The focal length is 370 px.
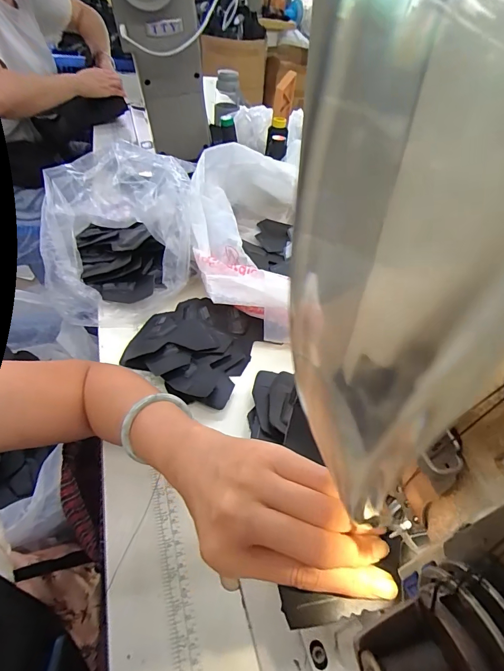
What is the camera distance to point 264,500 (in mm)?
178

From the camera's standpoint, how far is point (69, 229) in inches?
22.08

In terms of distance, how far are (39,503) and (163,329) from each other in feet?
0.943

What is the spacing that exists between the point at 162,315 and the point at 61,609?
0.390m

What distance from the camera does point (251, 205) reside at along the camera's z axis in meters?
0.800

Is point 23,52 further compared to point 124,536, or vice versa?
point 23,52

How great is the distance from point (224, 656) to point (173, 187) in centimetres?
53.0

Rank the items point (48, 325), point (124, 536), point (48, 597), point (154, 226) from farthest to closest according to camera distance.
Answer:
point (48, 325) → point (154, 226) → point (48, 597) → point (124, 536)

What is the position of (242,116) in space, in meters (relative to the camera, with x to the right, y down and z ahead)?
(-0.026, -0.594, 1.003)

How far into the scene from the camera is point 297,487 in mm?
179

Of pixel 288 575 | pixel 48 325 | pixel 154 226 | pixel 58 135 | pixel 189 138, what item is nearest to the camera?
pixel 288 575

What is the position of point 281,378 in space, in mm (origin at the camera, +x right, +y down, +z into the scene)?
(39, 58, 492)

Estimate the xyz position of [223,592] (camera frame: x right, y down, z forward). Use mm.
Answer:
(-26, 233, 335)

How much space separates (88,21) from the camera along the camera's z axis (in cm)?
115.8

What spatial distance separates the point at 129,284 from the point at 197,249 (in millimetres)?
120

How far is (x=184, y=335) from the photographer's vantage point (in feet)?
1.681

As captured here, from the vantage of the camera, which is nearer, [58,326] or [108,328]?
[108,328]

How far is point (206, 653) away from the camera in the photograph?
0.305 meters

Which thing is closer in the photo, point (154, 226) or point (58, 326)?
point (154, 226)

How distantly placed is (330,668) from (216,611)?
101mm

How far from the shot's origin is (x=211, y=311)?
1.862ft

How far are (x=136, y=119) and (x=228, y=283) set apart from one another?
3.138 ft

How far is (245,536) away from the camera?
0.171 meters
